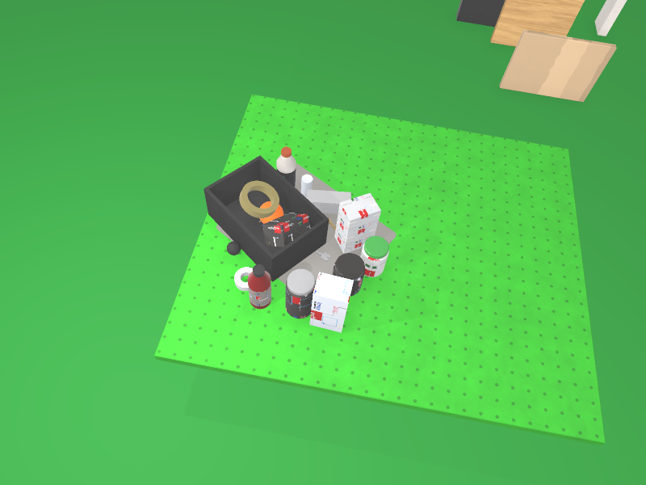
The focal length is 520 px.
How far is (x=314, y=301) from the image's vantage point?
1268 millimetres

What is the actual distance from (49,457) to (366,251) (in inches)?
52.23

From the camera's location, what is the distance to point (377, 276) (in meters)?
1.474

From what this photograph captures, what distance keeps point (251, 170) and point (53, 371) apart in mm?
1129

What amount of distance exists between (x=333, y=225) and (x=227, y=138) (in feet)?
4.325

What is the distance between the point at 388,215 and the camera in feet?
5.264

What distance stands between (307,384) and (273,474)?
0.697 meters

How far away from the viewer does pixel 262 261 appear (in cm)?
142.0

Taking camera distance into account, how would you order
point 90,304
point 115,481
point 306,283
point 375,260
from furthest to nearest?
point 90,304
point 115,481
point 375,260
point 306,283

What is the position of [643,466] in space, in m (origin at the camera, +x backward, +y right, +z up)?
(-1.912, 1.167, -0.817)

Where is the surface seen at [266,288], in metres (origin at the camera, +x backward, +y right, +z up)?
(-1.318, -0.143, -0.115)

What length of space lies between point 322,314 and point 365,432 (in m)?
0.802

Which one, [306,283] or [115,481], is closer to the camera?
[306,283]

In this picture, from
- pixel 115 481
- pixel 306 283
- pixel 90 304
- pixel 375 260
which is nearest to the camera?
pixel 306 283

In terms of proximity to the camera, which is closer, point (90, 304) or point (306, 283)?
point (306, 283)

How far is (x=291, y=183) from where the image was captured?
1.589 m

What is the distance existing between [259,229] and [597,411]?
1.010 meters

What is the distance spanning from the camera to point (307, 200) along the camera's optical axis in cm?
146.1

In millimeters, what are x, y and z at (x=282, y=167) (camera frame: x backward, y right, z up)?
(-1527, -119, 217)

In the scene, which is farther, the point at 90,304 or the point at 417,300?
the point at 90,304

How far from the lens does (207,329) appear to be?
135.9cm

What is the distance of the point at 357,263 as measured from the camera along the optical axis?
4.521ft

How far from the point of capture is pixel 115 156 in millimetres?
2553
